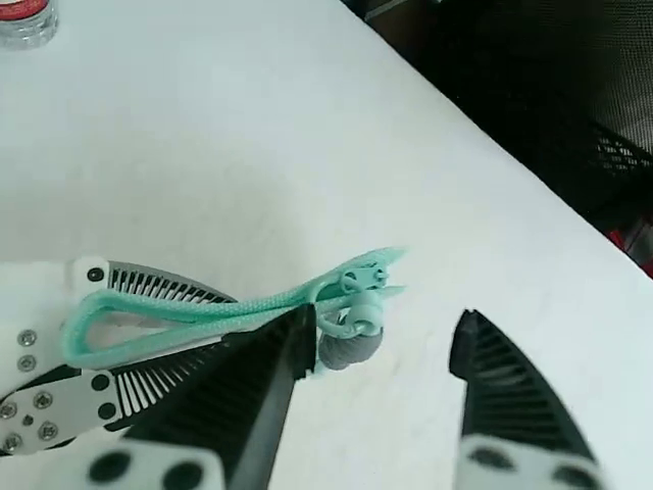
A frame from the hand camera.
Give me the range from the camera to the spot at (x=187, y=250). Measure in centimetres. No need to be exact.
~36 centimetres

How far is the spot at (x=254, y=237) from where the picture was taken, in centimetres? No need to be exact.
~38 centimetres

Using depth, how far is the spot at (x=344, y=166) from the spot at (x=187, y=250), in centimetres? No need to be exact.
~16 centimetres

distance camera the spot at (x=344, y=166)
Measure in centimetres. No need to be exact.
~43 centimetres

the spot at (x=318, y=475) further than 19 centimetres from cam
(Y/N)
Y

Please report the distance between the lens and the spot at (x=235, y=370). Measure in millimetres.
~106 millimetres

